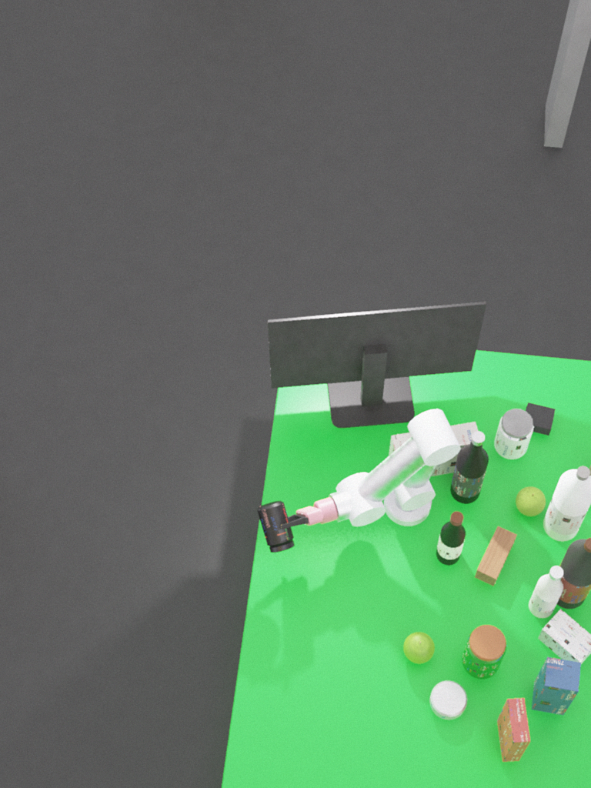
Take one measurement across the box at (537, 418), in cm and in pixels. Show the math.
Physical span ~ 7.2 cm
Edge pixels: (535, 431), (541, 405)
Span in the image = sqrt((541 - 535)**2 + (431 - 405)**2) = 27 px
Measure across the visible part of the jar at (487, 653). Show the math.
Physical span ~ 8.8 cm
Edge pixels: (465, 645), (502, 658)
Span in the image = sqrt((502 - 465)**2 + (658 - 645)**2) = 39 px
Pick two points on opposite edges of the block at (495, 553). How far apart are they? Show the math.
Physical span ~ 13.9 cm
Edge pixels: (483, 581), (507, 530)
Span in the image = sqrt((507 - 483)**2 + (581 - 530)**2) = 56 px
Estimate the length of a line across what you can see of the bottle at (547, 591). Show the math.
Physical span ~ 5.6 cm
Edge pixels: (536, 586), (558, 597)
Span in the image = sqrt((558 - 536)**2 + (597 - 586)**2) = 25 px
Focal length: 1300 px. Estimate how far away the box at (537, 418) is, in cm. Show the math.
Distance from the camera = focal length * physical span / span in the image = 1300 * 7.2 / 27 = 346.7 cm
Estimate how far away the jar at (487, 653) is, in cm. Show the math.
Distance from the camera = focal length * physical span / span in the image = 1300 * 8.8 / 39 = 293.3 cm
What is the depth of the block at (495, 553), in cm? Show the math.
Distance from the camera = focal length * physical span / span in the image = 1300 * 13.9 / 56 = 322.7 cm
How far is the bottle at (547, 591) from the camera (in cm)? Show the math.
Distance from the camera = focal length * physical span / span in the image = 1300 * 5.6 / 25 = 291.2 cm
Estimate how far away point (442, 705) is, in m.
3.009
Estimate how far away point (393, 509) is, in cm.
324.7
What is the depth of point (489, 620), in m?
3.141
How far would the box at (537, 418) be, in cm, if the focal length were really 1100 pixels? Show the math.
Distance from the camera = focal length * physical span / span in the image = 1100 * 7.2 / 27 = 293.3 cm
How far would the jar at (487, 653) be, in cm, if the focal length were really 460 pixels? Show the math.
Distance from the camera = focal length * physical span / span in the image = 460 * 8.8 / 39 = 103.8 cm
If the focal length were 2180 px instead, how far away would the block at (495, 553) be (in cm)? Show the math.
Distance from the camera = focal length * physical span / span in the image = 2180 * 13.9 / 56 = 541.1 cm
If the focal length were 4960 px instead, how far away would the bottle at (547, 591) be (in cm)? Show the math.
Distance from the camera = focal length * physical span / span in the image = 4960 * 5.6 / 25 = 1111.0 cm
